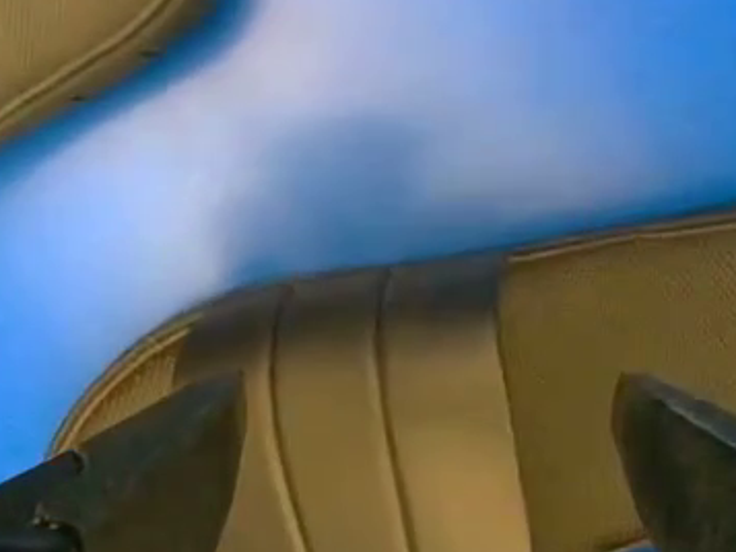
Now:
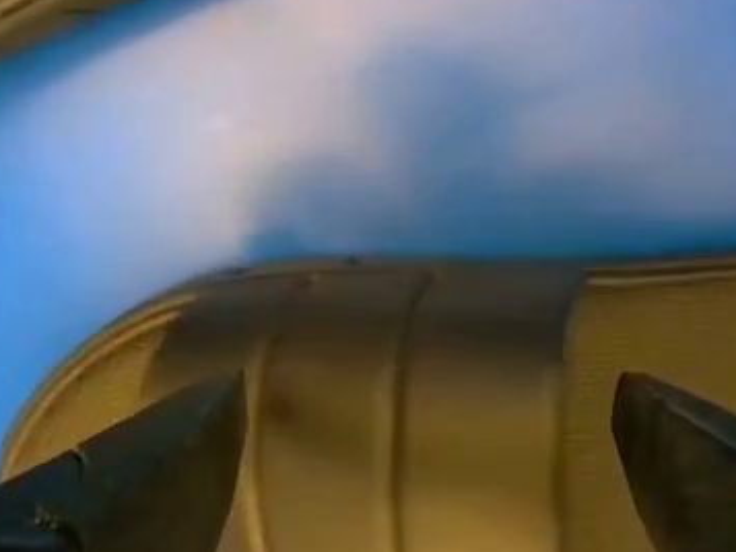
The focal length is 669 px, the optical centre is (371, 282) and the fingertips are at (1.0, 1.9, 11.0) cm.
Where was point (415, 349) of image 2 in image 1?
[387, 329]
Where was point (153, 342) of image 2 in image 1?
[172, 355]
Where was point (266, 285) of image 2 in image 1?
[260, 295]
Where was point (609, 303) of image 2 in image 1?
[527, 275]
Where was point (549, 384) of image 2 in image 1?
[493, 342]
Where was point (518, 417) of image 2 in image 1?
[474, 369]
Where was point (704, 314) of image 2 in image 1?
[602, 273]
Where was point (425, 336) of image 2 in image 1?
[392, 316]
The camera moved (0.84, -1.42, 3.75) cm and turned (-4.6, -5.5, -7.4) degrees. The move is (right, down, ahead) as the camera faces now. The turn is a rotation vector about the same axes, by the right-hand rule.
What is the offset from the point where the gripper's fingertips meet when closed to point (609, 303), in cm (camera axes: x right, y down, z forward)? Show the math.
Same point in image 1: (527, 275)
Lens distortion: small
Without the rotation = (527, 275) rotated by (4.6, 5.5, 7.4) degrees = (600, 245)
Disparity in y = 245 − 303 = -58 px
Pixels from centre = 245 − 282 = -37 px
Depth = (focal length × move down − pixels from centre × move ahead) / disparity = (669 × (-1.42) − (-37) × 3.75) / (-58) = (-949.98 − (-138.75)) / (-58) = -811.23 / (-58) = 14.0 cm
Right of the camera = (x − centre x) × depth / focal length = (609 − 371) × 14.0 / 669 = 5.0 cm
Down from the camera = (y − centre y) × depth / focal length = (303 − 282) × 14.0 / 669 = 0.4 cm
Offset = (right, down, depth) − fingertips = (5.0, 0.4, 14.0) − (1.0, 1.9, 11.0) = (4.0, -1.5, 3.0) cm
Between the fingers? no
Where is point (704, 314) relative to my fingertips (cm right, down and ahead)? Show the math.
Same point in image 1: (602, 273)
Lens distortion: small
Without the rotation = (602, 273) rotated by (4.6, 5.5, 7.4) degrees = (680, 253)
Disparity in y = 253 − 314 = -61 px
Pixels from centre = 253 − 282 = -29 px
Depth = (focal length × move down − pixels from centre × move ahead) / disparity = (669 × (-1.42) − (-29) × 3.75) / (-61) = (-949.98 − (-108.75)) / (-61) = -841.23 / (-61) = 13.8 cm
Right of the camera = (x − centre x) × depth / focal length = (704 − 371) × 13.8 / 669 = 6.9 cm
Down from the camera = (y − centre y) × depth / focal length = (314 − 282) × 13.8 / 669 = 0.7 cm
Offset = (right, down, depth) − fingertips = (6.9, 0.7, 13.8) − (1.0, 1.9, 11.0) = (5.9, -1.2, 2.8) cm
Between the fingers? no
